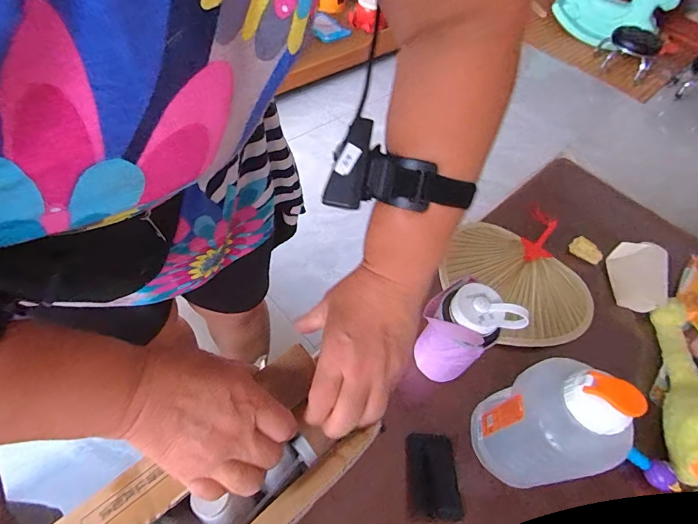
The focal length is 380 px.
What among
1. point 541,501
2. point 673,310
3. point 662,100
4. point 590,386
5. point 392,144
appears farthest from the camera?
point 662,100

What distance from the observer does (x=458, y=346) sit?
19.98 inches

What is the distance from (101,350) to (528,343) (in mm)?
631

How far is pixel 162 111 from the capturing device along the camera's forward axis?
19.9 cm

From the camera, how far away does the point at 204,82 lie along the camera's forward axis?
198mm

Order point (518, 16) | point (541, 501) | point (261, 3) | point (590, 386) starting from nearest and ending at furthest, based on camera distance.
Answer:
point (261, 3) < point (518, 16) < point (590, 386) < point (541, 501)

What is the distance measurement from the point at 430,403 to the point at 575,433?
202mm

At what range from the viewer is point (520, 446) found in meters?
0.499

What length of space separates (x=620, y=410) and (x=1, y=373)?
19.25 inches

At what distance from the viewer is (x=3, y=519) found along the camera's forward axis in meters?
0.535

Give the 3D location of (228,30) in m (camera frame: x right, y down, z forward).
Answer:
(-0.058, -0.112, 0.185)

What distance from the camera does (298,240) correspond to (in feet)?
4.343

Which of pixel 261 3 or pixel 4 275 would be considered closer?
pixel 261 3

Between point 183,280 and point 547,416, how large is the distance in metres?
0.495

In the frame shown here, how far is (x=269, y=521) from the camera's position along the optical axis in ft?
0.896

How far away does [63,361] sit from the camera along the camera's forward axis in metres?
0.230

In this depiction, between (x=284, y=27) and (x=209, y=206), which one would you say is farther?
(x=209, y=206)

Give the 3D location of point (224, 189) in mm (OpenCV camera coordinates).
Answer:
(-133, -78, 409)

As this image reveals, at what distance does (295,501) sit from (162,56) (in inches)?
11.50

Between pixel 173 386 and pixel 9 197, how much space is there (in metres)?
0.147

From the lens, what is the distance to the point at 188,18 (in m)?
0.171

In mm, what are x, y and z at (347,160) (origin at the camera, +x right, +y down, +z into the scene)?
(-1, -77, 293)
